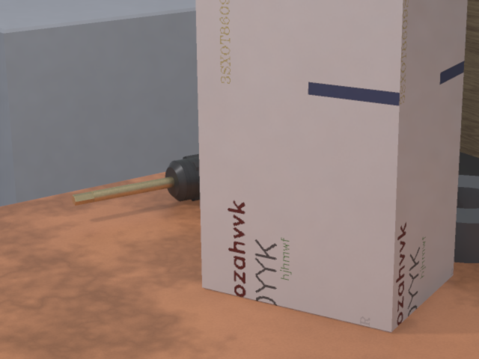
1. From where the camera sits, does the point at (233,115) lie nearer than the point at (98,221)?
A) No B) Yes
B) Yes
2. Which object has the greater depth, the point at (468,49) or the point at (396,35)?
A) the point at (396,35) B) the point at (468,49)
B) the point at (468,49)
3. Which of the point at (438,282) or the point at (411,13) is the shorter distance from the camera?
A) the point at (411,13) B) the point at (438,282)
A) the point at (411,13)
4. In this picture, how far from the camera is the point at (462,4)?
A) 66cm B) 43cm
B) 43cm
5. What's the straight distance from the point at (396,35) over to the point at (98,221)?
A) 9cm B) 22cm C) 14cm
B) 22cm
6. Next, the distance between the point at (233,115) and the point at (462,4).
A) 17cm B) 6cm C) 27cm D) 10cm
D) 10cm
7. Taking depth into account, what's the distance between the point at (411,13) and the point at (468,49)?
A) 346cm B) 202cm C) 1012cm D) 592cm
A) 346cm
